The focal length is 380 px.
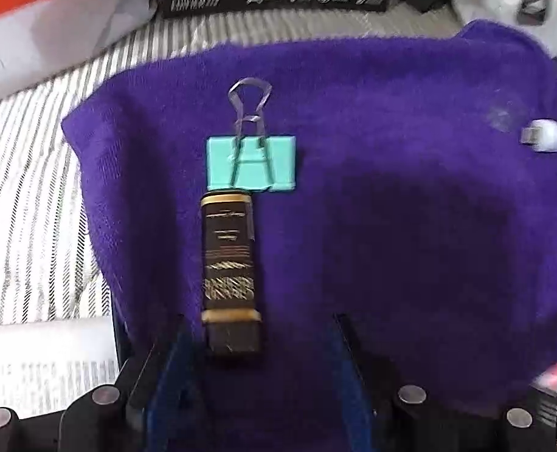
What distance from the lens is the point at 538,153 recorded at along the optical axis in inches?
8.60

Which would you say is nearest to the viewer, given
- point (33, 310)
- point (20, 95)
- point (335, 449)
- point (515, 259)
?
point (335, 449)

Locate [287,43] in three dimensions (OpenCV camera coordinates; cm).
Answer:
(0.7, -10.8, 20.3)

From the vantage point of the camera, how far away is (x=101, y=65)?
0.245 meters

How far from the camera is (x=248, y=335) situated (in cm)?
14.1

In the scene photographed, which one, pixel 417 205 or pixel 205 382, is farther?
pixel 417 205

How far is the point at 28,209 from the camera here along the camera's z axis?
180 mm

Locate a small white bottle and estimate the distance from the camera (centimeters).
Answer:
(546,135), 20.6 centimeters

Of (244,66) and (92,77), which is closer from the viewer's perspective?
(244,66)

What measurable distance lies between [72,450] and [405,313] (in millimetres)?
142

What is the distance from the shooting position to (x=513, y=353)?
14.8cm

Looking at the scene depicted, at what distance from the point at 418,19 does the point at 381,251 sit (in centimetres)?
27.6

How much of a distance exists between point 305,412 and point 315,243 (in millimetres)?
76

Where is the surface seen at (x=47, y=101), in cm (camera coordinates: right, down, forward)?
(-16.8, -9.3, 22.5)

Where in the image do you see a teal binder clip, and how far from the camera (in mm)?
(251, 164), 179 mm

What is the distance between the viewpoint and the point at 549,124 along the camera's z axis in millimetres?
205

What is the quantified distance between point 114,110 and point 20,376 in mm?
139

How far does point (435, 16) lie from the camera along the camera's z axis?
0.323 meters

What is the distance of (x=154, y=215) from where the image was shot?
16.5 cm

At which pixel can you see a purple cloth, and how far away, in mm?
[385,232], 178 mm
